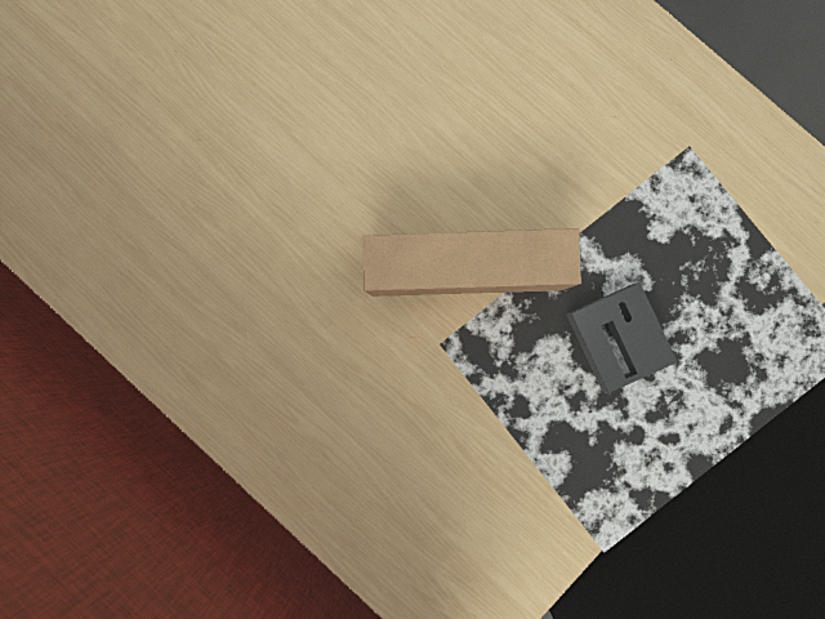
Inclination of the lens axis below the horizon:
87 deg
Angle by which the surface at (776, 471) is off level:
90 deg
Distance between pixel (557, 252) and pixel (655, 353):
190 mm
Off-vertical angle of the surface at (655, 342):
90 deg
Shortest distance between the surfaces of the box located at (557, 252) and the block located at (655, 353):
29 mm
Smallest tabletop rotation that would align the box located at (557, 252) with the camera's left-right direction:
2 deg
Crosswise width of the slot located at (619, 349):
15 mm
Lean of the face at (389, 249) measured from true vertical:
90 deg
